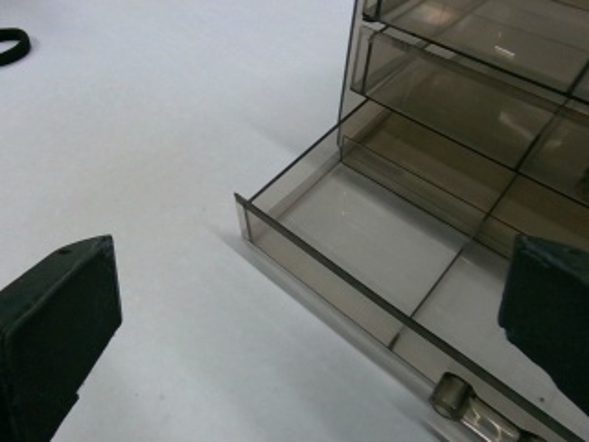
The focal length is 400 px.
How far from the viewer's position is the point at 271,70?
26.1 centimetres

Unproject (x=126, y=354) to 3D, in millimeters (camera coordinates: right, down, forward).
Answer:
(-64, 50, 147)

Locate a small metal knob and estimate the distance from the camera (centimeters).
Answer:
(459,402), 12.4 centimeters

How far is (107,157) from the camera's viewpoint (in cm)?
21.1

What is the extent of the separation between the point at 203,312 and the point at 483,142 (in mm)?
129

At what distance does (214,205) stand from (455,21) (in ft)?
0.406

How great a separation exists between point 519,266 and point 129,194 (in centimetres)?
17.1

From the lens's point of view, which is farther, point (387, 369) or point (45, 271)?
point (387, 369)

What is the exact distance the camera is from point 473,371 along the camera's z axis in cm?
12.0

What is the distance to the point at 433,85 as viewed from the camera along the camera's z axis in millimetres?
160

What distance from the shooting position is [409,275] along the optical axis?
0.172 m

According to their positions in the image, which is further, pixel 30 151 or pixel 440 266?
pixel 30 151

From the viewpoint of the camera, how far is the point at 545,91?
0.134 metres

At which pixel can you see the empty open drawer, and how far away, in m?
(361, 229), 0.186 m

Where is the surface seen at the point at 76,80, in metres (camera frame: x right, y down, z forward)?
(-0.143, -0.092, 0.253)

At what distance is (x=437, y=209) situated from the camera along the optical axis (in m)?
0.193

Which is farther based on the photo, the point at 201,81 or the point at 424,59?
the point at 201,81

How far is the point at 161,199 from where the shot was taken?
7.61 inches
